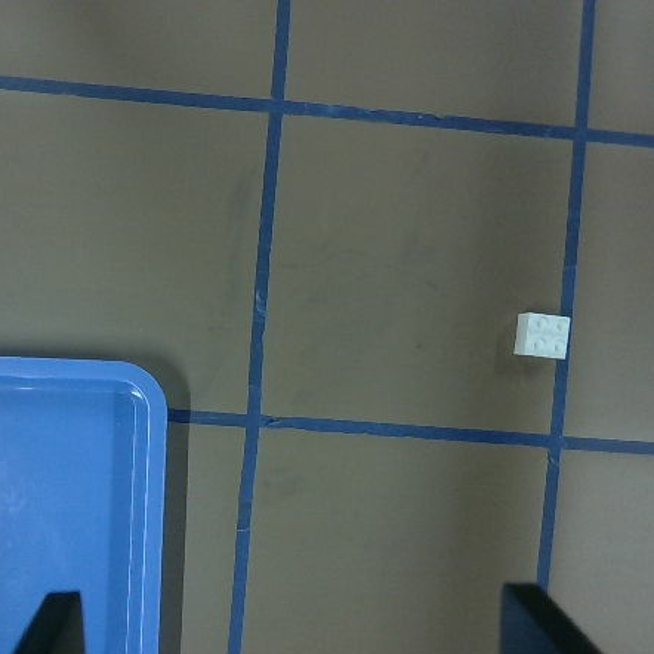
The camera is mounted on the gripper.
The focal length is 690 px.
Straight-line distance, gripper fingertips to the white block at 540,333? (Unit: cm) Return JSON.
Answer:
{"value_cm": 43.0}
